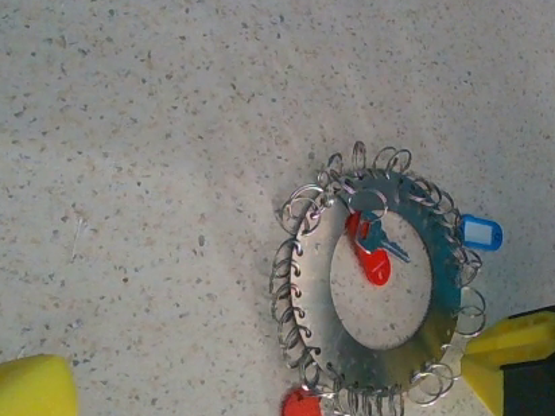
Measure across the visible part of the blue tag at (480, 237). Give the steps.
Actual size ≈ 2.4 cm
Endpoints: (478, 250), (485, 218)
Apparent size = sqrt((485 - 478)^2 + (250 - 218)^2) = 33 px
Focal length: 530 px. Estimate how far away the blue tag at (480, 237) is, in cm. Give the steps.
Distance from the camera = focal length * actual size / apparent size = 530 * 2.4 / 33 = 38.5 cm
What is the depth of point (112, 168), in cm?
24.5
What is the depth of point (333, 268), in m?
0.309
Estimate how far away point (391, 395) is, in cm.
31.9
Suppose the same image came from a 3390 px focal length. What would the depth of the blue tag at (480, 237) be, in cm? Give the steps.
Distance from the camera = focal length * actual size / apparent size = 3390 * 2.4 / 33 = 246.5 cm
